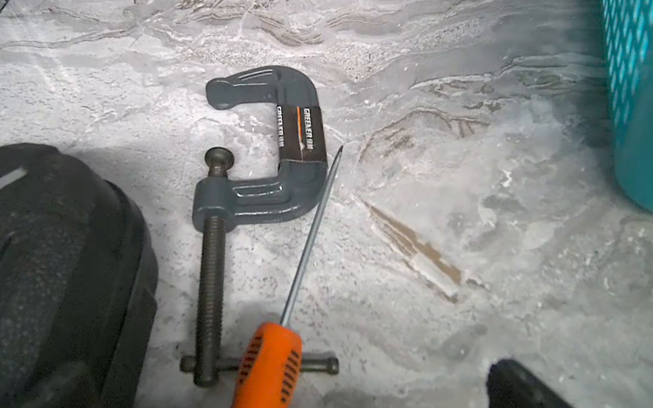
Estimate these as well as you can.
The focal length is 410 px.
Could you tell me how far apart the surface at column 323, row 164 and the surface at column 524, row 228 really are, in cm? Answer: Approx. 8.8 cm
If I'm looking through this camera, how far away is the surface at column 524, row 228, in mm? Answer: Approx. 178 mm
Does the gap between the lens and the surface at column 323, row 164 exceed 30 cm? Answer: No
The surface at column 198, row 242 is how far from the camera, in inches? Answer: Approx. 7.3 in
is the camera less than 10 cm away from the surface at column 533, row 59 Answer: No
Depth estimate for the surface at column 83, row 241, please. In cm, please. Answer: Approx. 12.5 cm
